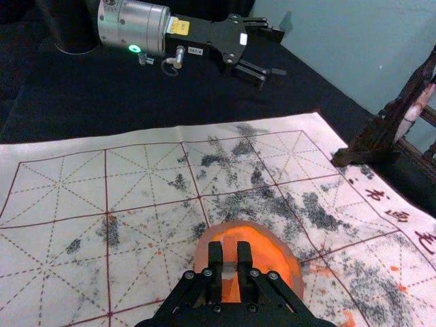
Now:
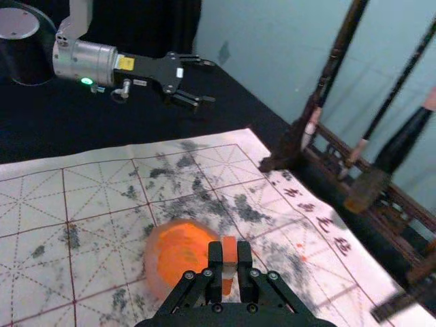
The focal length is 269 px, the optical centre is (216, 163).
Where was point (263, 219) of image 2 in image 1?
[340, 227]
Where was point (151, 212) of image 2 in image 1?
[202, 208]
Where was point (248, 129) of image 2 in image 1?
[316, 113]
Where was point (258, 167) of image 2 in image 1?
[331, 160]
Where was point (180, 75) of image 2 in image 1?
[244, 43]
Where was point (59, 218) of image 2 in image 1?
[98, 207]
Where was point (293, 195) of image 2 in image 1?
[379, 199]
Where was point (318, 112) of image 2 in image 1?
[429, 90]
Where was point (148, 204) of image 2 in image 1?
[199, 197]
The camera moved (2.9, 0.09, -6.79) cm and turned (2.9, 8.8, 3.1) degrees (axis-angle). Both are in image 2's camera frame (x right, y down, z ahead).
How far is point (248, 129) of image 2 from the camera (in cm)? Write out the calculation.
In image 1: (316, 113)
Lens distortion: small
With the camera's turn undone = (316, 113) rotated by (-2.9, -8.8, -3.1) degrees = (268, 125)
Shift in x = 268 − 248 = 20 px
Pixels from centre = 268 − 216 = 52 px
Depth = (focal length × move right − pixels from centre × move ahead) / shift = (269 × 2.9 − 52 × (-6.79)) / 20 = (780.1 − (-353.08)) / 20 = 1133.18 / 20 = 56.7 cm
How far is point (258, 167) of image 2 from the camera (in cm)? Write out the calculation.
In image 1: (331, 160)
Lens distortion: small
With the camera's turn undone = (331, 160) rotated by (-2.9, -8.8, -3.1) degrees = (285, 169)
Shift in x = 285 − 258 = 27 px
Pixels from centre = 285 − 216 = 69 px
Depth = (focal length × move right − pixels from centre × move ahead) / shift = (269 × 2.9 − 69 × (-6.79)) / 27 = (780.1 − (-468.51)) / 27 = 1248.61 / 27 = 46.2 cm
